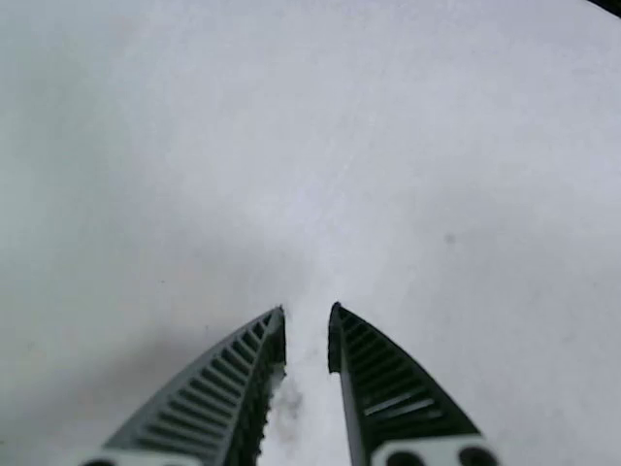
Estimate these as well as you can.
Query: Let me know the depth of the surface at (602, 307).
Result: It's roughly 180mm from the lens.
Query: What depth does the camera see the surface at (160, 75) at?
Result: The depth is 184mm.
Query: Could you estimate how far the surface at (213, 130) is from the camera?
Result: I'd say 179mm.
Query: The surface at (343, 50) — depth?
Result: Approximately 203mm.
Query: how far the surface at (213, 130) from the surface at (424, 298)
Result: Somewhere around 107mm.
